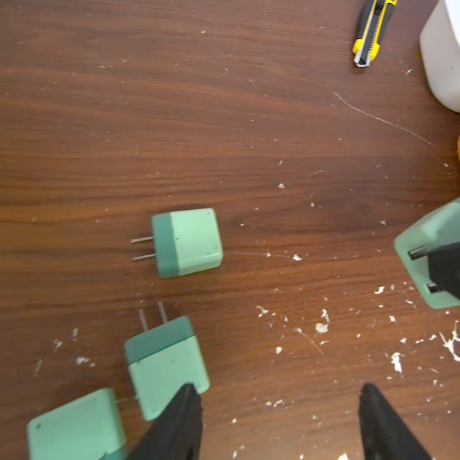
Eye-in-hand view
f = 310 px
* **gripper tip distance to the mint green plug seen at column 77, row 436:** 5.6 in.
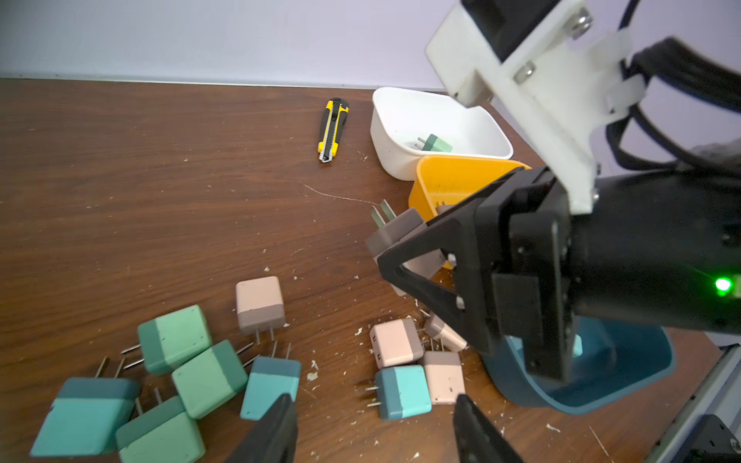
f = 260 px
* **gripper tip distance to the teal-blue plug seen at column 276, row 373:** 6.3 in.
